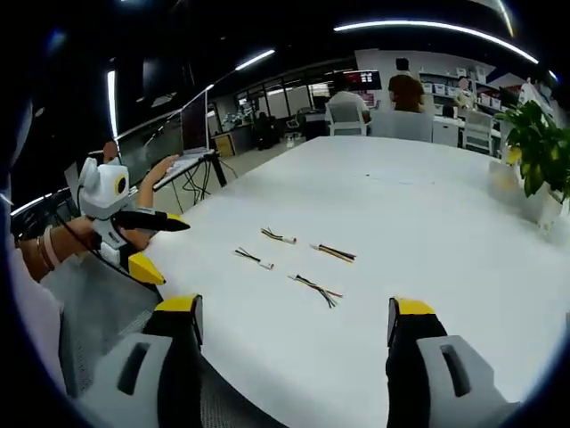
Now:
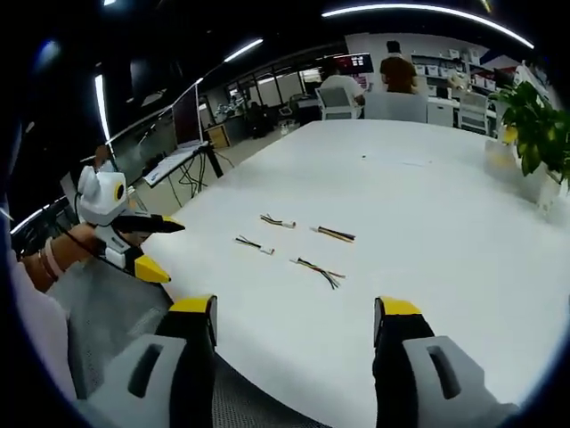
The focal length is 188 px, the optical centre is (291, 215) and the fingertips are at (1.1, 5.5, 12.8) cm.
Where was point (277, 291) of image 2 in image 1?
[274, 306]
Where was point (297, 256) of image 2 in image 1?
[296, 272]
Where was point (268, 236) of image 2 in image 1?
[268, 251]
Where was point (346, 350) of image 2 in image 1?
[341, 368]
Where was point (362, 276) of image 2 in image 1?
[361, 294]
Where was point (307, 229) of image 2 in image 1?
[308, 246]
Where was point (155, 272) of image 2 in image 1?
[150, 273]
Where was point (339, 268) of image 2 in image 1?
[337, 288]
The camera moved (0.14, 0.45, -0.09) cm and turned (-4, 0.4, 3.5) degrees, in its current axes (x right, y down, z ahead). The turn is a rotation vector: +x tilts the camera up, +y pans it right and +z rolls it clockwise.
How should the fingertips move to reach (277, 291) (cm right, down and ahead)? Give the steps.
Match in image 1: (274, 306)
Lens distortion: small
Corrected for the turn = (274, 306) rotated by (4, -0.4, -3.5) degrees = (278, 291)
Parallax in x = 278 - 277 = 1 px, too small to triangulate
Depth ≈ 25.4 cm
Right of the camera ≈ -2.0 cm
Down from the camera ≈ 10.9 cm
From the fingertips = (right, down, depth) - fingertips = (-2.0, 10.9, 25.4) - (1.1, 5.5, 12.8) = (-3.1, 5.4, 12.6) cm
Between the fingers? no
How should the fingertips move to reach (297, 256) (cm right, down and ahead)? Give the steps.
Match in image 1: (296, 272)
Lens distortion: small
Corrected for the turn = (296, 272) rotated by (4, -0.4, -3.5) degrees = (298, 258)
Parallax in y = 258 - 256 = 2 px, too small to triangulate
Depth ≈ 29.8 cm
Right of the camera = (x - centre x) · depth / focal length = (297 - 291) · 29.8 / 188 = 1.0 cm
Down from the camera = (y - centre y) · depth / focal length = (256 - 215) · 29.8 / 188 = 6.5 cm
From the fingertips = (right, down, depth) - fingertips = (1.0, 6.5, 29.8) - (1.1, 5.5, 12.8) = (-0.1, 1.0, 17.0) cm
Between the fingers? no
